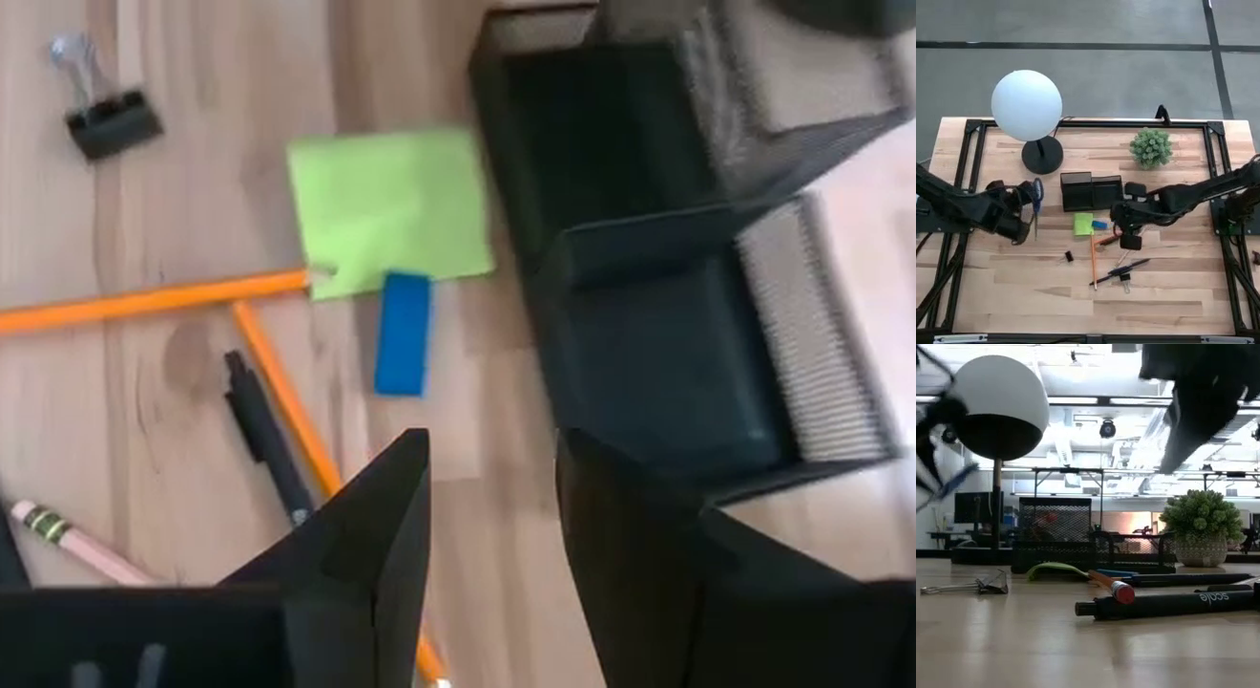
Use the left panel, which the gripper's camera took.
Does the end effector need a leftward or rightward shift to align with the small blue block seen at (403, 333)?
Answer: Left.
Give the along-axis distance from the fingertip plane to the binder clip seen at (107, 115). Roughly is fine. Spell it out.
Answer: Seventeen centimetres.
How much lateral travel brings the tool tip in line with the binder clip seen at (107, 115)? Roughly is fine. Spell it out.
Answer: Left: fourteen centimetres.
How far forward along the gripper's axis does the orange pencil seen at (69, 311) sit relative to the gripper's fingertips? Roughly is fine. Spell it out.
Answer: Twelve centimetres.
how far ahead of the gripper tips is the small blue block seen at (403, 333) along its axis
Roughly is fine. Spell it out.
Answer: Fourteen centimetres.
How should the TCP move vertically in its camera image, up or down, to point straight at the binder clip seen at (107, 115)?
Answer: Up.
